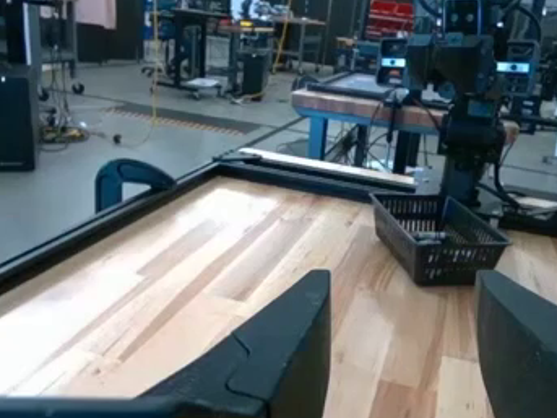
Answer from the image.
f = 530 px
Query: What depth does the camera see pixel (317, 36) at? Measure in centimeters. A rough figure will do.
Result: Roughly 526cm.
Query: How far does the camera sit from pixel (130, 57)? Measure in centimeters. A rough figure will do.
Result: Its depth is about 633cm.
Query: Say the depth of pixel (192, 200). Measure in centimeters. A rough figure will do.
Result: Roughly 72cm.
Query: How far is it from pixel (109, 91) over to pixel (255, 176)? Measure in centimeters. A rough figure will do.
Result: 539cm or so.
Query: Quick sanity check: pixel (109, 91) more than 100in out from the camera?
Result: yes
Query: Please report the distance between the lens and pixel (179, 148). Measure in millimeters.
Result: 4135mm from the camera.
